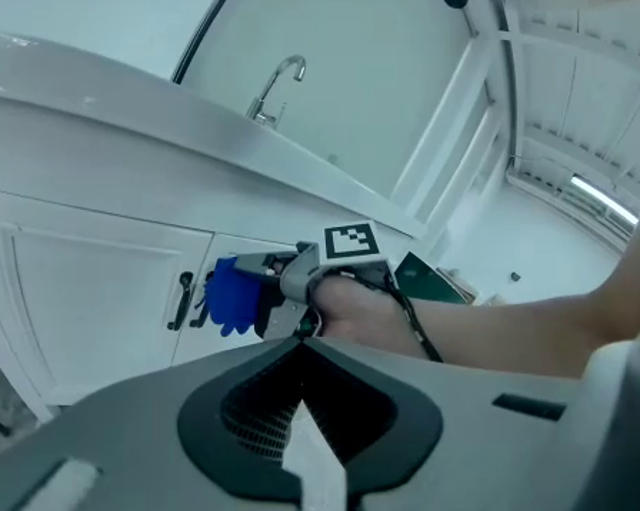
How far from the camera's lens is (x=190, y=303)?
0.31m

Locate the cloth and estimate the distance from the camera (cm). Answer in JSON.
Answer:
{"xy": [230, 294], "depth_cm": 26.9}

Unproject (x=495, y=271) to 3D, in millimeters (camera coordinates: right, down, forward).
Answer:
(2758, 306, 2934)

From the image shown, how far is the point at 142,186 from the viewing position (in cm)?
17.4

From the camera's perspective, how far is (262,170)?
0.23 m

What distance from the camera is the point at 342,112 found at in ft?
3.13

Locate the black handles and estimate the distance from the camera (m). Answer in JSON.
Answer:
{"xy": [185, 297], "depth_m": 0.273}

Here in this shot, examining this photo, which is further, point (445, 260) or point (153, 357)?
point (445, 260)

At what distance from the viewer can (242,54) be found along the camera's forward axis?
0.56 m

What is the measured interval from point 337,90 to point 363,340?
43.37 inches

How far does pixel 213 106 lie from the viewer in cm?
15.3

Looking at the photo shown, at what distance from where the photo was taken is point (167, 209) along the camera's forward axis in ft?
0.68

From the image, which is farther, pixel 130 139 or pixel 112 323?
pixel 112 323

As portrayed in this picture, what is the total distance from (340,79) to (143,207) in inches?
41.76

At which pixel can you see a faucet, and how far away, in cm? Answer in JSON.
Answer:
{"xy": [257, 106], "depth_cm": 56.0}

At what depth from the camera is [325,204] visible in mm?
354

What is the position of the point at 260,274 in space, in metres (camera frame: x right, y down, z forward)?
(-0.070, 0.024, 0.250)

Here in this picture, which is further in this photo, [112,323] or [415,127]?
[415,127]

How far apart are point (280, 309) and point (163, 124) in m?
0.21

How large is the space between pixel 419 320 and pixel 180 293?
0.31 meters
